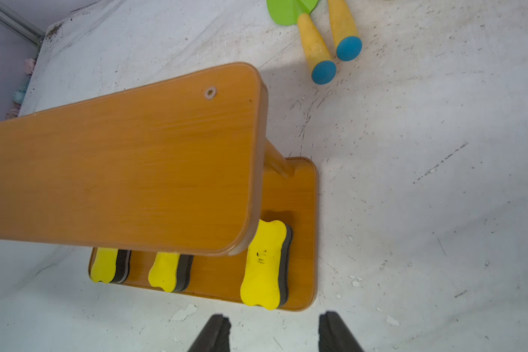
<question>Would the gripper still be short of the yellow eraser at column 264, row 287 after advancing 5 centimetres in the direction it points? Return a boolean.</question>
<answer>True</answer>
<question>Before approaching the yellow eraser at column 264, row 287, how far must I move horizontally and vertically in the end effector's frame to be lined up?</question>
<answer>0.7 centimetres left, 8.4 centimetres down</answer>
